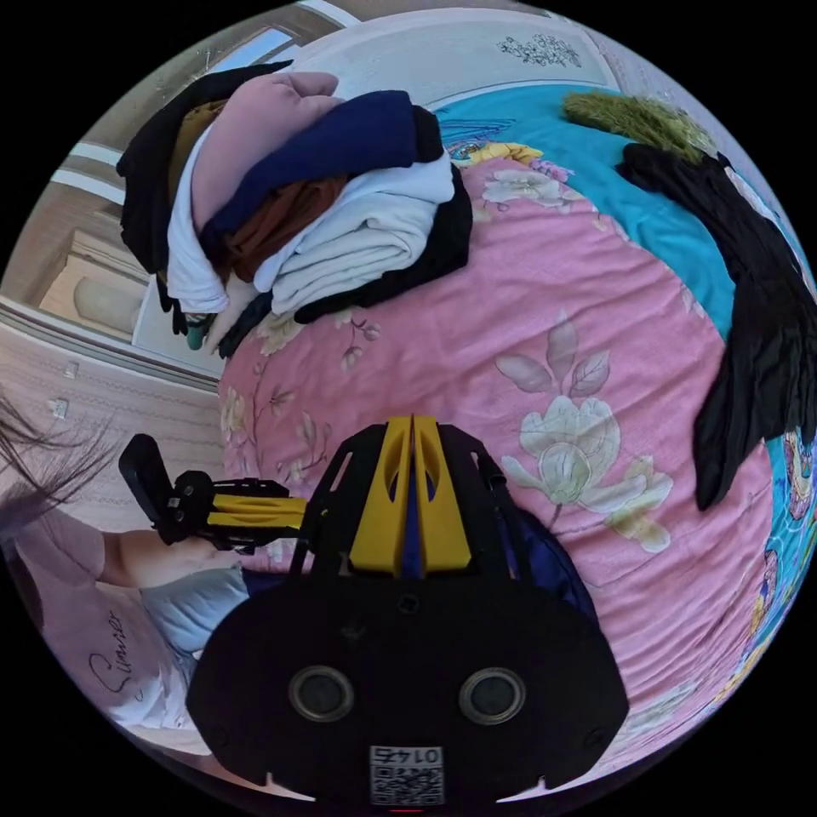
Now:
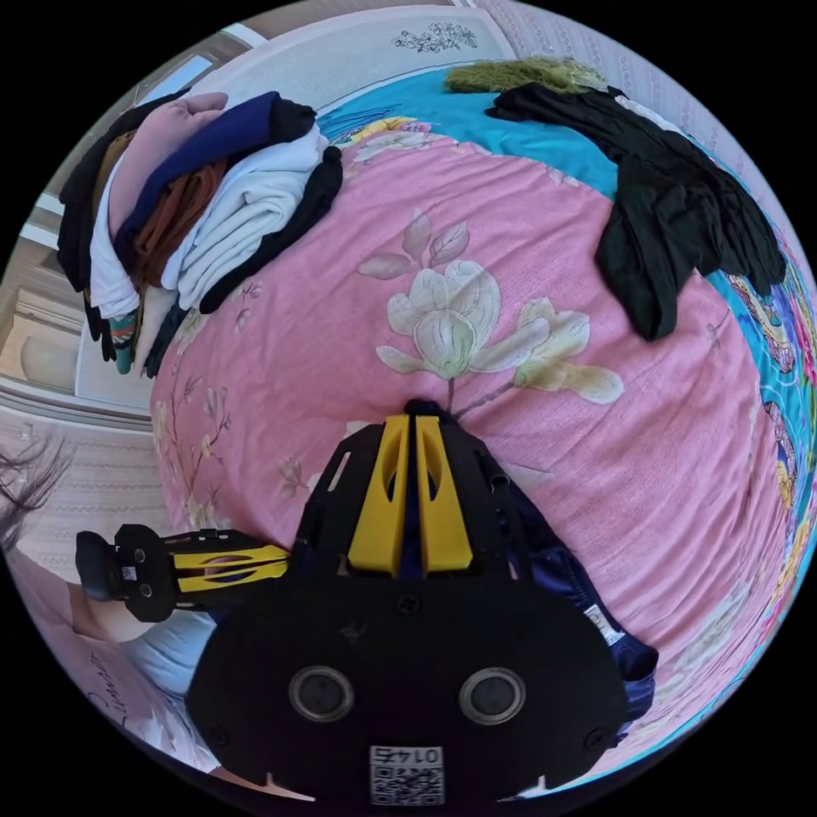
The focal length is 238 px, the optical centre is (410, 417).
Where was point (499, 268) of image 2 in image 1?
[625, 418]
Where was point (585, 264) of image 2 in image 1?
[686, 428]
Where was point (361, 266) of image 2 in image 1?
[500, 361]
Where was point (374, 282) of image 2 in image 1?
[514, 389]
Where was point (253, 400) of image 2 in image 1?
hidden
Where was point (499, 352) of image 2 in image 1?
[601, 498]
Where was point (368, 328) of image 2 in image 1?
[500, 435]
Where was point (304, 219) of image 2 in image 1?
[435, 268]
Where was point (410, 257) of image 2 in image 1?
[552, 374]
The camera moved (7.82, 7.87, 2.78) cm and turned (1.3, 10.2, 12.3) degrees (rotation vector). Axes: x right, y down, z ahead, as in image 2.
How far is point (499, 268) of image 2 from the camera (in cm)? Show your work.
Same point in image 1: (625, 418)
Lens distortion: too large to triangulate
Depth ≈ 14.9 cm
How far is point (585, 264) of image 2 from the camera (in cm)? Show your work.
Same point in image 1: (686, 428)
Lens distortion: too large to triangulate
Depth ≈ 12.9 cm
